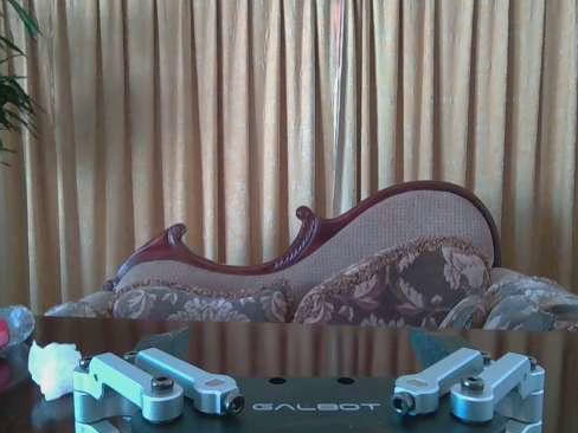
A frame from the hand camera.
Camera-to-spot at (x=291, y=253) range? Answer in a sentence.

Along the camera's viewing axis, the spot at (x=291, y=253) is 2.0 m out.

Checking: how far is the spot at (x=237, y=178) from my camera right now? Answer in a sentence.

Relative to the camera, the spot at (x=237, y=178) sits at a depth of 2.6 m.

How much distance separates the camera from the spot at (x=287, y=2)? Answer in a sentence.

From the viewpoint of this photo, the spot at (x=287, y=2) is 2.5 m away.

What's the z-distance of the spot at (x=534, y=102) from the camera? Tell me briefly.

The spot at (x=534, y=102) sits 2.4 m from the camera.

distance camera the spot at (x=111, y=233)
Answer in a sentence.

The range from the camera to the spot at (x=111, y=233) is 2.7 m.

